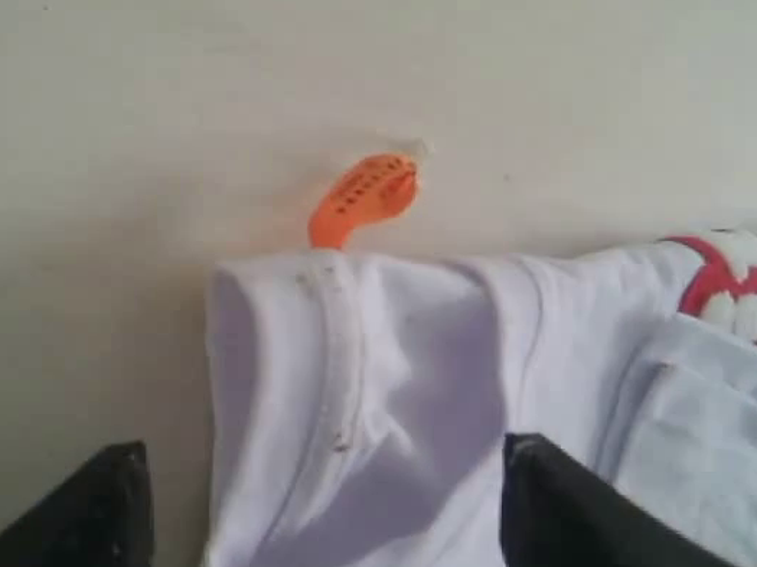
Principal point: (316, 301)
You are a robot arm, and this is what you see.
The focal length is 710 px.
Taking the point where the gripper's fingers meet when closed as the origin, give the x, y, z location of the collar in mm along the camera axes, x right, y forward, z up.
(4, 29, 22)
Assuming camera axes x right, y forward, z up, what's the position vector of the orange neck tag with respect to the gripper fingertips, in mm?
(10, 64, 59)
